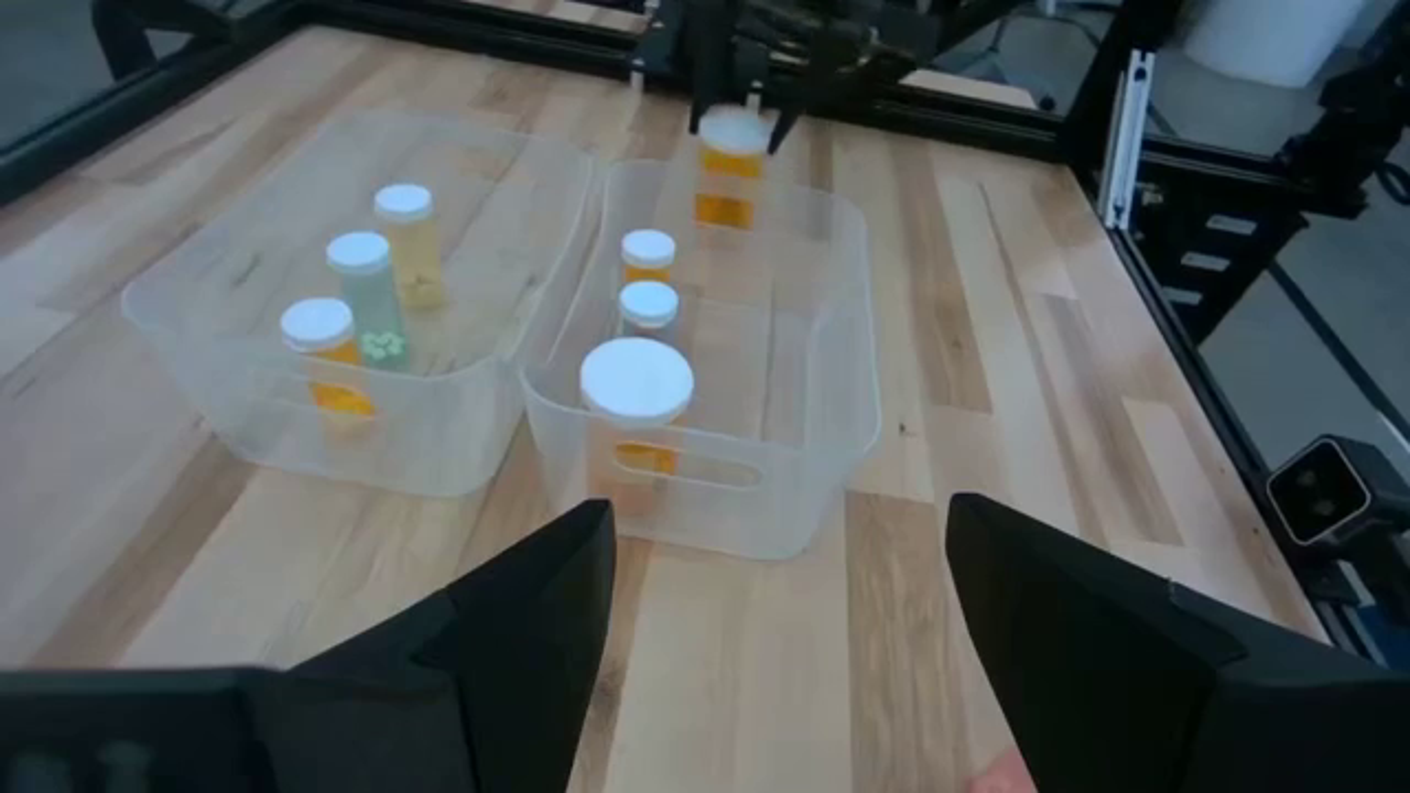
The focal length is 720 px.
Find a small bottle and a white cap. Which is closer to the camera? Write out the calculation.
Small bottle: at (404, 201), depth ≈ 35.6 cm
White cap: at (633, 375), depth ≈ 28.4 cm
Compare the depths: 28.4 < 35.6
Closer: white cap
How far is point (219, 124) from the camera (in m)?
0.506
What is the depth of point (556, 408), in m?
0.262
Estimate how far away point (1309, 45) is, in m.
3.355
